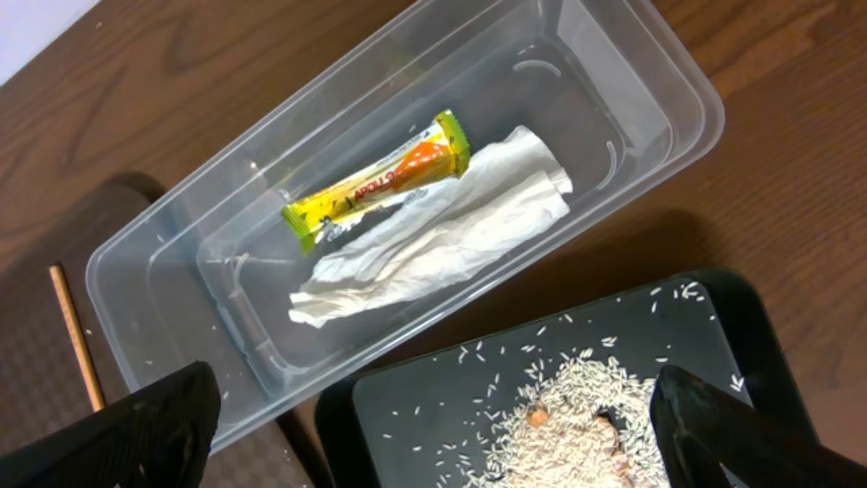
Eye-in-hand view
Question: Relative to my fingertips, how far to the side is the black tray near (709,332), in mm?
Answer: 171 to the right

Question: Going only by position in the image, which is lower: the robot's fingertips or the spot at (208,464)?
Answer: the spot at (208,464)

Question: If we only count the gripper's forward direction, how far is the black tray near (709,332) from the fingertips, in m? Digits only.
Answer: 0.151

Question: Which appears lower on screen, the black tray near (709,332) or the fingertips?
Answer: the fingertips

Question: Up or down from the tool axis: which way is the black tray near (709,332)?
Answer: down

